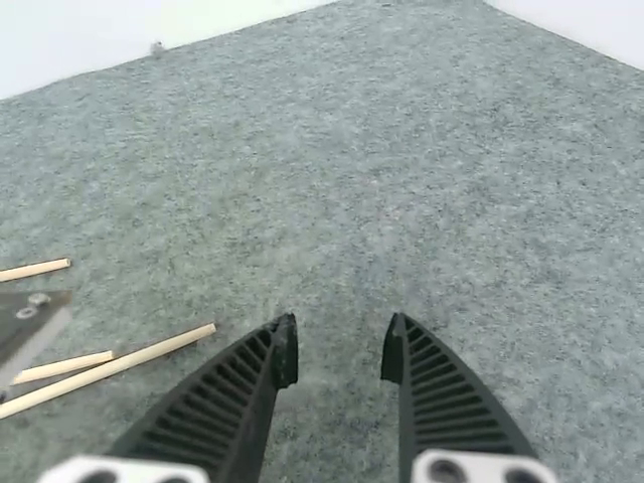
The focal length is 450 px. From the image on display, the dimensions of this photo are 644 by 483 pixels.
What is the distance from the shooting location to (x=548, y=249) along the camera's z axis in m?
0.233

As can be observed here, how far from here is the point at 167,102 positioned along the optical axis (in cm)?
33.7

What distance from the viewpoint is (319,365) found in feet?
0.657

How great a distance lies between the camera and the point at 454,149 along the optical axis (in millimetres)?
287

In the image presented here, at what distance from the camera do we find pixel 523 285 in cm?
22.1

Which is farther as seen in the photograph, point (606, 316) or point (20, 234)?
point (20, 234)

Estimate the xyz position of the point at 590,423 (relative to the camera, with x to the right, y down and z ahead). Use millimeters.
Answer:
(102, 71, 179)

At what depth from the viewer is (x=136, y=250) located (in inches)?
9.73

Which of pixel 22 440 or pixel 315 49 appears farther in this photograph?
pixel 315 49

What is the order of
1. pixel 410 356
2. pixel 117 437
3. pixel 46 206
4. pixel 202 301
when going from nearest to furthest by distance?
pixel 410 356 < pixel 117 437 < pixel 202 301 < pixel 46 206

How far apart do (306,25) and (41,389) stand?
1.131ft

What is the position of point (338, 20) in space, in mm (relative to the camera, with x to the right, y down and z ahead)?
(7, -197, 405)

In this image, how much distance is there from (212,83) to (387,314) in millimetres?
239

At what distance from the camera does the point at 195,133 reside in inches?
12.24

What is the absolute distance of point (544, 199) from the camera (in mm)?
255

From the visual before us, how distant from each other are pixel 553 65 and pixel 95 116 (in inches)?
13.39

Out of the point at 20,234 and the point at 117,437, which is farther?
the point at 20,234

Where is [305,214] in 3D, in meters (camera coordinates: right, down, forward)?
(-0.015, -0.016, 0.258)

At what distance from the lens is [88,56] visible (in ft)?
1.225

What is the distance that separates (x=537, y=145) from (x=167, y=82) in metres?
0.274

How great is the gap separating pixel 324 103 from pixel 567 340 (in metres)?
0.219

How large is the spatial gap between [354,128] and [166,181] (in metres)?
0.126

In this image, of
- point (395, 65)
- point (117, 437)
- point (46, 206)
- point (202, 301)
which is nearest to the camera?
point (117, 437)
